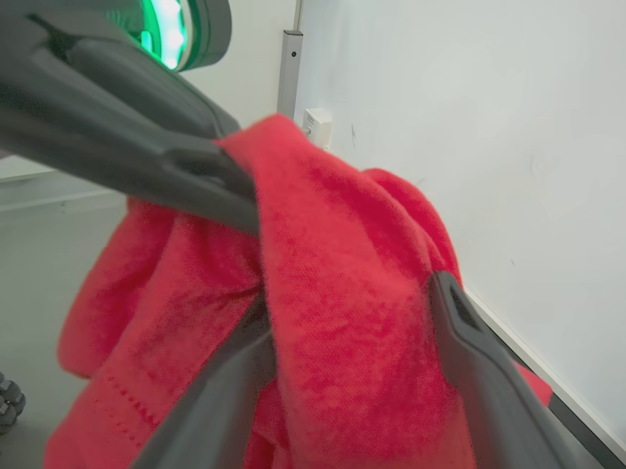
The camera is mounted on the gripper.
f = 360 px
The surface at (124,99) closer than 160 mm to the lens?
Yes.

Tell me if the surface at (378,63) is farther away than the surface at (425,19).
Yes.

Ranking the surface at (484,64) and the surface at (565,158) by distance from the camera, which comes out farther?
surface at (484,64)

